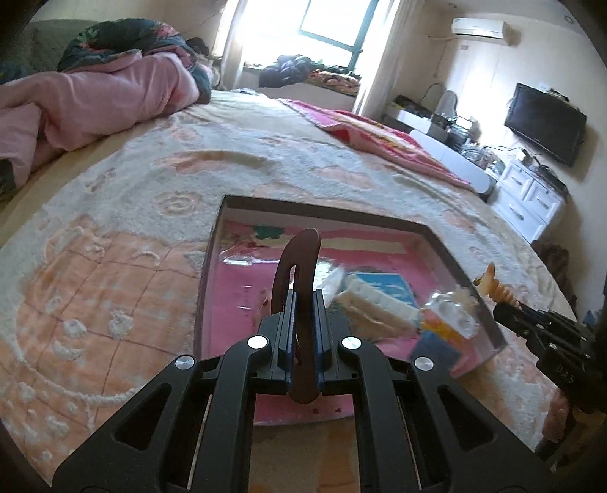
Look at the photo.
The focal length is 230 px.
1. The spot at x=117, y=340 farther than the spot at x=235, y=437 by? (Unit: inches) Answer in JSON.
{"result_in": 3.4}
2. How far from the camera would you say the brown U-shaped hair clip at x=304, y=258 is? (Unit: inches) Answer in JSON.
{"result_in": 5.1}
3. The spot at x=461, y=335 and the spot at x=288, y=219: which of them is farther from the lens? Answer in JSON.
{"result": "spot at x=288, y=219"}
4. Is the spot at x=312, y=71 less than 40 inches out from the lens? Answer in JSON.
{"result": false}
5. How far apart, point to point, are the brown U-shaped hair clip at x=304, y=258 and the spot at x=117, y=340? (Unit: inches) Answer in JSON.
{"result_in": 6.2}
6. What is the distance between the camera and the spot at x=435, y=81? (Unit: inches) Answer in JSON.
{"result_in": 82.6}
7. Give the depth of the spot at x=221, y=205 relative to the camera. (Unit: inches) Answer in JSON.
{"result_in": 9.0}
